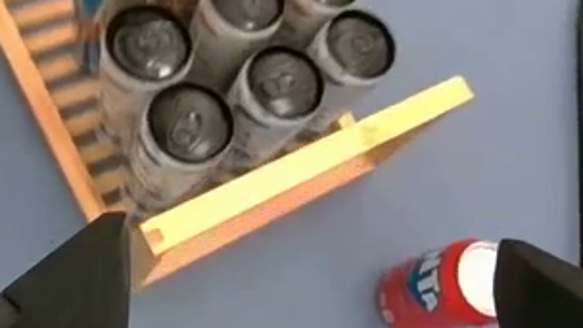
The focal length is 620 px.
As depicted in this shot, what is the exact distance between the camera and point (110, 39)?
38.0cm

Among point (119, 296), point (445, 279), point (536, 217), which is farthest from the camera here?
point (536, 217)

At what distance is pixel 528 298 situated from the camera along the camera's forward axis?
96 millimetres

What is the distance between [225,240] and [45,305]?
44.3 centimetres

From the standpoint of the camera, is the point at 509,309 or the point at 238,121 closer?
the point at 509,309

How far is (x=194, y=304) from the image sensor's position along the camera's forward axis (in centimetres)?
49.1

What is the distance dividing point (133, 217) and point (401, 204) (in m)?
0.253

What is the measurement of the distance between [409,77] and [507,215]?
0.172 metres

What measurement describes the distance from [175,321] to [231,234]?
80mm

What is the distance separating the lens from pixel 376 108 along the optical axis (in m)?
0.621

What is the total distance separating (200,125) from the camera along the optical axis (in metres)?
0.376

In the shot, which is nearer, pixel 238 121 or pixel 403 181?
pixel 238 121

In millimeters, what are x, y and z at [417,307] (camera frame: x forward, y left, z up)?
(479, -97, -111)

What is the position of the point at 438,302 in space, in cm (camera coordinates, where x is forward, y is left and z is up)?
(45.3, -10.6, -10.0)

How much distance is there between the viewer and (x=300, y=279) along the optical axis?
529mm

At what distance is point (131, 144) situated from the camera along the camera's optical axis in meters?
0.435

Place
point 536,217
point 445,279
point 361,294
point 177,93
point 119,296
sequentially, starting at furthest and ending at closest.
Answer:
point 536,217 > point 361,294 > point 445,279 > point 177,93 > point 119,296

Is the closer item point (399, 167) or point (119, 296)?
point (119, 296)

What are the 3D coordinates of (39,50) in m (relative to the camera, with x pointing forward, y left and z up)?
(0.518, 0.214, 0.096)

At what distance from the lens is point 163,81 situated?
1.248ft

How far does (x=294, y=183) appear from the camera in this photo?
36.1 centimetres

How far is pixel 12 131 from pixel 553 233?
52.4 cm

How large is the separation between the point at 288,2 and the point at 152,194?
0.166m
